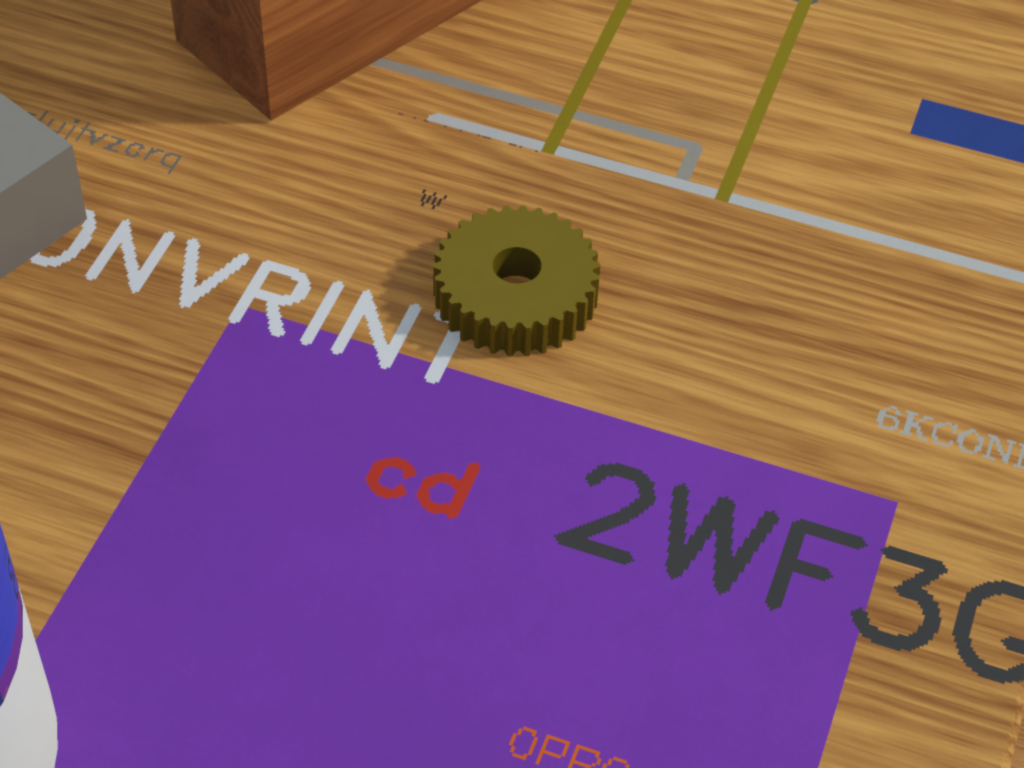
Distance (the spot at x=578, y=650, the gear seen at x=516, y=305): 8.4cm
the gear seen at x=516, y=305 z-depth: 44.1cm
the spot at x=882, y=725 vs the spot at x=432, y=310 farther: the spot at x=432, y=310
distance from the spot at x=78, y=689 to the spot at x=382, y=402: 9.1cm
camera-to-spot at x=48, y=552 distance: 40.9cm
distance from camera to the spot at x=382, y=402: 43.5cm
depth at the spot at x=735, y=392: 44.0cm
